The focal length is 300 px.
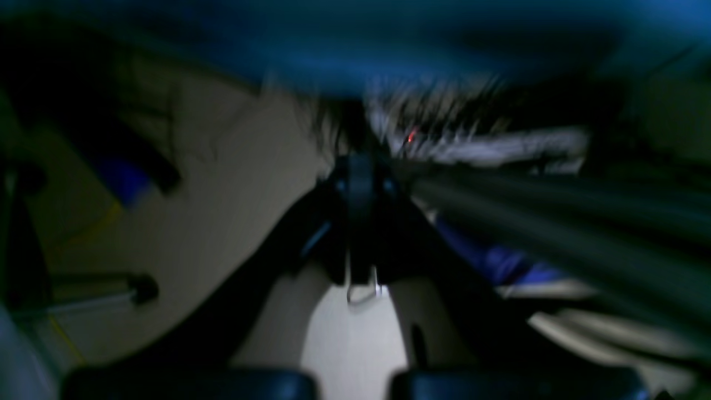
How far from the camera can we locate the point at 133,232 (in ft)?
2.78

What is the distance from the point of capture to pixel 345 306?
3.217 feet

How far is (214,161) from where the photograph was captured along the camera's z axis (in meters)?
0.84

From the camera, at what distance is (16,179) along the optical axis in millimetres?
778

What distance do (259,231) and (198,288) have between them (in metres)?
0.25

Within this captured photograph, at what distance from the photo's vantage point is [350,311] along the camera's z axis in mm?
986

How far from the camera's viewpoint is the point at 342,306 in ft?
3.21

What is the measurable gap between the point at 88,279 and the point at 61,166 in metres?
0.32

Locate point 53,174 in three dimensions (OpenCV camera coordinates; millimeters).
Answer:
(-824, -76, 794)

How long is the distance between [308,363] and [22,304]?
0.80 m

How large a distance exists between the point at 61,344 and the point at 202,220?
1.831 ft

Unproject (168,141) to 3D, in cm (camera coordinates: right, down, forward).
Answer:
(-52.5, -16.7, 81.7)

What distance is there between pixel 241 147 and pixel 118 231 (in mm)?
420

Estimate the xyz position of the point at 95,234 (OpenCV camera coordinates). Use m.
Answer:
(-0.742, 0.086, 0.834)

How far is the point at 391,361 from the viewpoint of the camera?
104.0 cm

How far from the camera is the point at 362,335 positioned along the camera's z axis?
1008 mm

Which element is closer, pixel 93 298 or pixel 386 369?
pixel 93 298

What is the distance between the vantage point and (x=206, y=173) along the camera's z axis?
84.7cm

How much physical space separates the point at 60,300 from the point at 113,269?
0.17 meters
